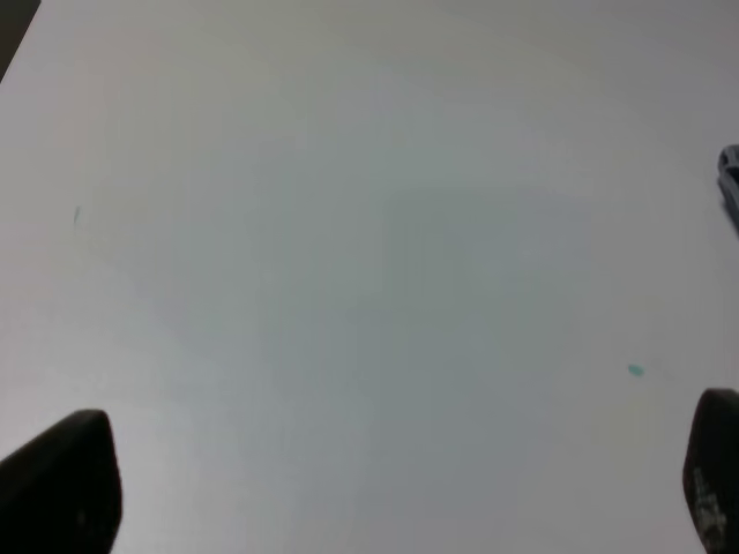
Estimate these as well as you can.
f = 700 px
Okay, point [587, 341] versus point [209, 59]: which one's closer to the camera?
Point [587, 341]
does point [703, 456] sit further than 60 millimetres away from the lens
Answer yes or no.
Yes
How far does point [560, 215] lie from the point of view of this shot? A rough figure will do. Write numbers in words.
Four hundred thirty-six millimetres
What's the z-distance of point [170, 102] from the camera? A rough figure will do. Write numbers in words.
Four hundred forty-five millimetres
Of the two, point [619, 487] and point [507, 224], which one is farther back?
Point [507, 224]
